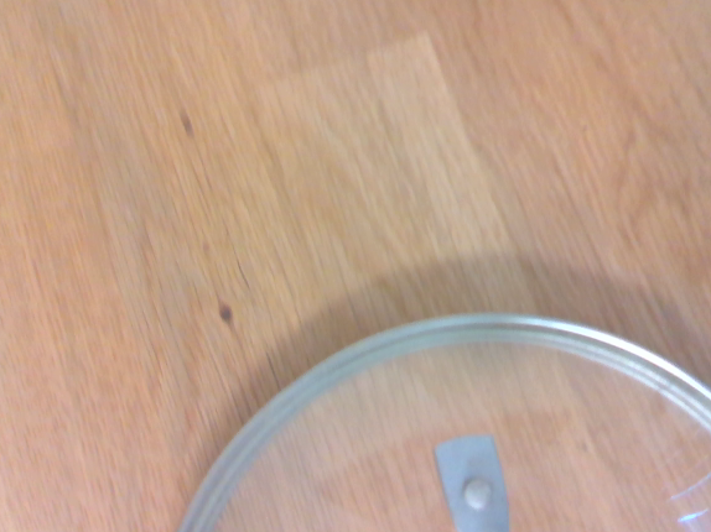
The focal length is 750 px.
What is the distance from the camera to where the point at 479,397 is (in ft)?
0.66

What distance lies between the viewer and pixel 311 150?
0.22 meters

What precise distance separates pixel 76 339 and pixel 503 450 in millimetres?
119

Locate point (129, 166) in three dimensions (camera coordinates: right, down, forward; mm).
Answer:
(-64, -28, 216)

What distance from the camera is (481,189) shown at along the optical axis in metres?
0.21

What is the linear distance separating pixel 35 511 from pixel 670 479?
16.5 cm

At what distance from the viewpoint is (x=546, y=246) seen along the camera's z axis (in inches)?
8.24

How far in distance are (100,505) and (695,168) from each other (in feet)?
0.61

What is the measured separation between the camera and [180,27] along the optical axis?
0.734 feet

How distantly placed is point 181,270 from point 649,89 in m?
0.14

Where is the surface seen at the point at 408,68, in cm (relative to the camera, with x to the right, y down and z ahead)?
(1.5, -5.8, 22.0)

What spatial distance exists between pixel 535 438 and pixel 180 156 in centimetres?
12.6

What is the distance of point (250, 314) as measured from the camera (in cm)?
20.7

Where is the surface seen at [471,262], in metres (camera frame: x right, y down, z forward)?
(0.032, -0.001, 0.209)

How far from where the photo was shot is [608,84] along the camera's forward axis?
0.22m

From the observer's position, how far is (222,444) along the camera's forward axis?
201 millimetres

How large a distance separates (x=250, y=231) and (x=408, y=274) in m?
0.05

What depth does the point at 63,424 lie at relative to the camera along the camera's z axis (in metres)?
0.20
